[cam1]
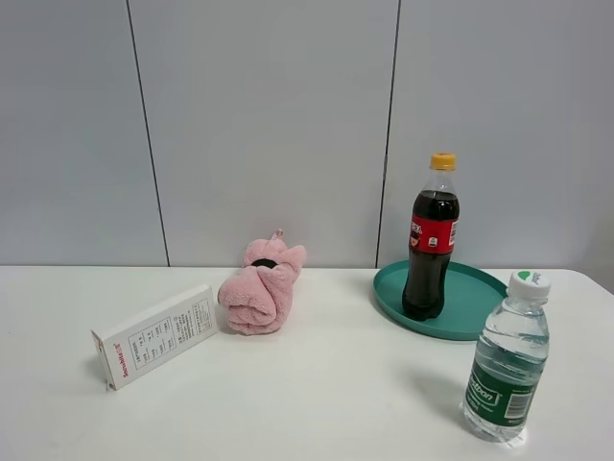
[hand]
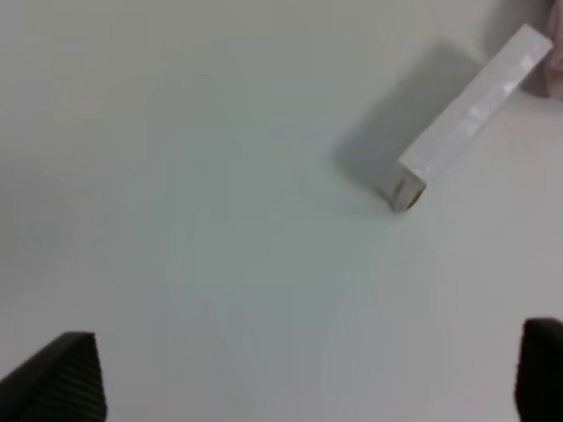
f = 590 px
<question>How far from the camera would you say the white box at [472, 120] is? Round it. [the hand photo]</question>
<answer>Roughly 44 cm</answer>
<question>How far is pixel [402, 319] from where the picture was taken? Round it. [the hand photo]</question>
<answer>Roughly 47 cm</answer>
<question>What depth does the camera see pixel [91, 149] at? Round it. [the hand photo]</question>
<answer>Roughly 51 cm</answer>
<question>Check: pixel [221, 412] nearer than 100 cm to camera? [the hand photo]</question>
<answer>Yes</answer>
